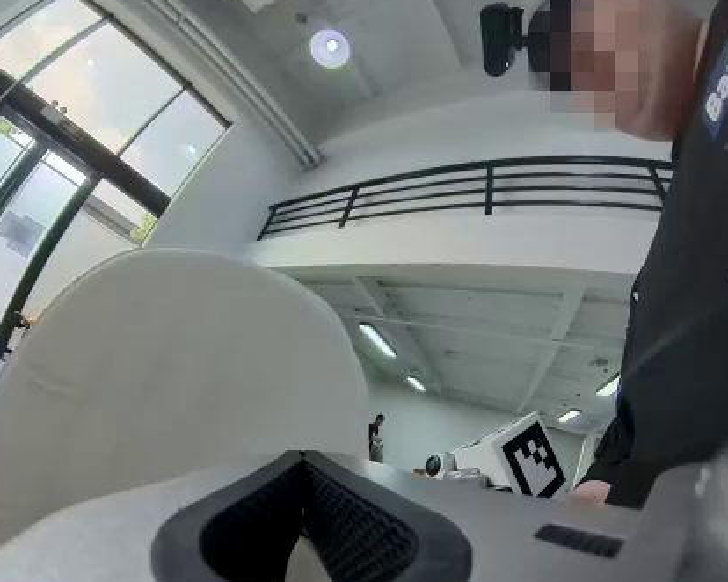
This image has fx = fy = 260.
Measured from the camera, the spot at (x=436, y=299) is 3.0 m away.
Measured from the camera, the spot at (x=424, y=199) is 2.8 m away.
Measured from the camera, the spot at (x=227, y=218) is 3.5 m away.
